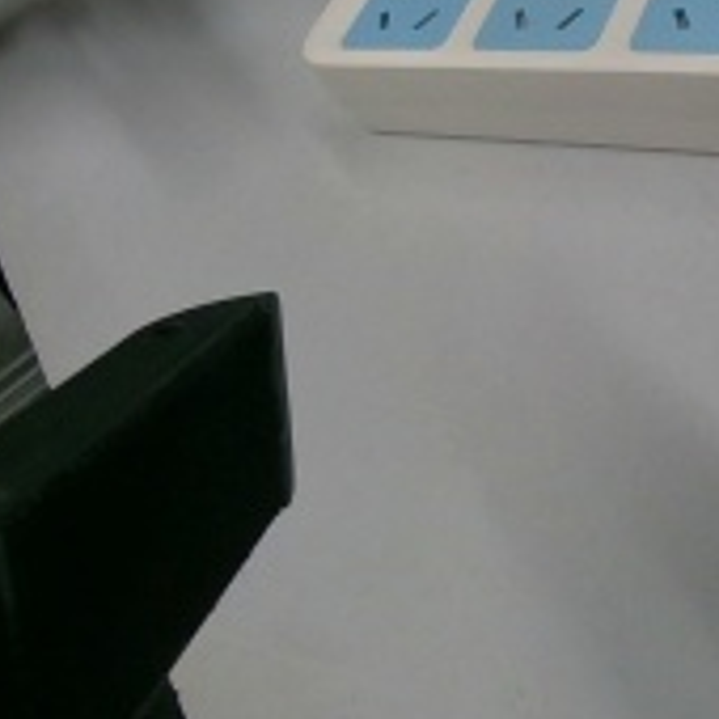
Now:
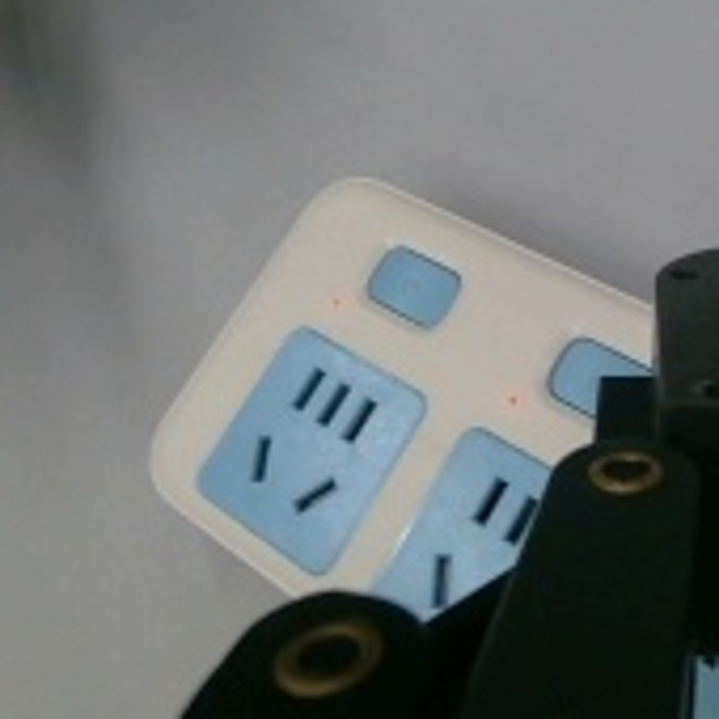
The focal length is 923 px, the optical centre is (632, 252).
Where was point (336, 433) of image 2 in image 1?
out of view
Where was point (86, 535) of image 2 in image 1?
[242, 190]
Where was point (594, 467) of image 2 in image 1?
on the gripper
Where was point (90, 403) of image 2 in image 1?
[230, 129]
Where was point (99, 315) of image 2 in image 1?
[227, 86]
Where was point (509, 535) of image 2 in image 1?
out of view
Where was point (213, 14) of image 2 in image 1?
out of view
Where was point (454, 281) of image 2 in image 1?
out of view
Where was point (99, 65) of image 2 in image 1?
out of view
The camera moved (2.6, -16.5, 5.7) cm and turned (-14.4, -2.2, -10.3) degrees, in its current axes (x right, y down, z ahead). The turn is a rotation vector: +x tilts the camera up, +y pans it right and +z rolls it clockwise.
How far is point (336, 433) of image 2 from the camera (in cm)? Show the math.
In image 1: out of view, so can't triangulate
Depth: about 16.0 cm
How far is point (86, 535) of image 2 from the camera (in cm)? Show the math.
In image 1: (242, 190)
Lens distortion: small
With the camera's turn undone = (242, 190) rotated by (14.4, 2.2, 10.3) degrees = (301, -119)
Shift in y = -119 - 535 = -654 px
Pixels from centre = -119 - 252 = -371 px
Depth = (focal length * move down - pixels from centre * move ahead) / shift = (923 * (-16.5) - (-371) * 5.7) / (-654) = (-15229.5 - (-2114.7)) / (-654) = -13114.8 / (-654) = 20.1 cm
